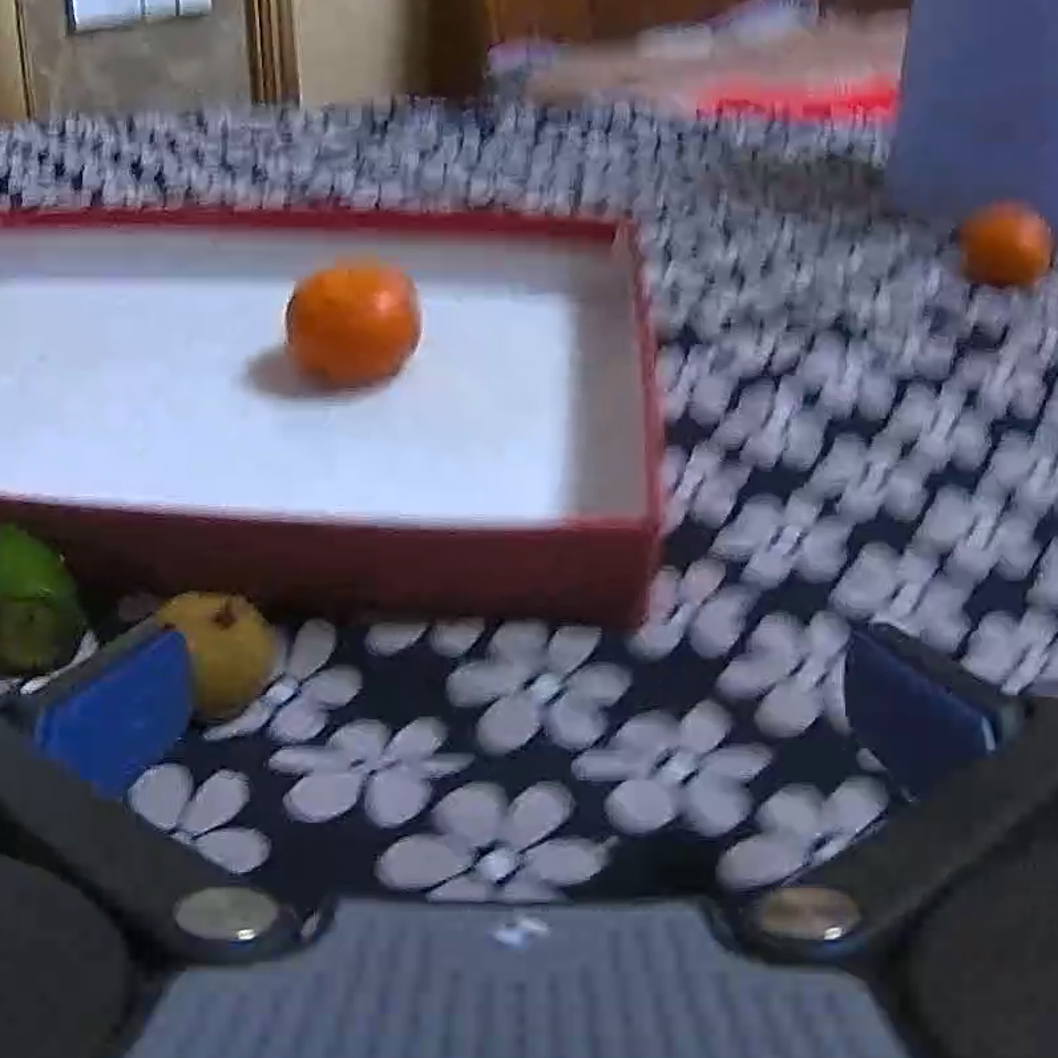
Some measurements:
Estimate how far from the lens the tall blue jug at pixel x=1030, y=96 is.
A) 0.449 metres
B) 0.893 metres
A) 0.449 metres
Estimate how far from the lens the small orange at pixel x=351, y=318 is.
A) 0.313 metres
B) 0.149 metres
A) 0.313 metres
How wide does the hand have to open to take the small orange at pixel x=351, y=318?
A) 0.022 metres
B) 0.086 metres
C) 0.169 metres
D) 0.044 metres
D) 0.044 metres
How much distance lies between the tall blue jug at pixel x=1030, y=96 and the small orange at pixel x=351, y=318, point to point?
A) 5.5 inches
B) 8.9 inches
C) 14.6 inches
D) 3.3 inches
C) 14.6 inches
